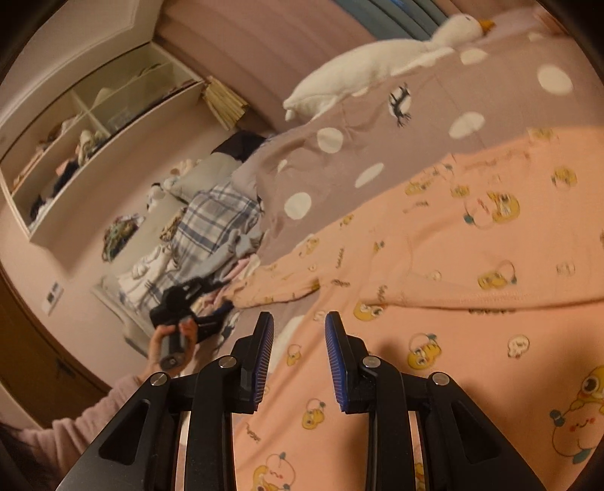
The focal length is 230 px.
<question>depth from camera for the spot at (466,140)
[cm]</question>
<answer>21.7 cm</answer>
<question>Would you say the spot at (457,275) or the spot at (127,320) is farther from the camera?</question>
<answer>the spot at (127,320)</answer>
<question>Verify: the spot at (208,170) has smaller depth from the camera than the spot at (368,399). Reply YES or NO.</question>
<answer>NO</answer>
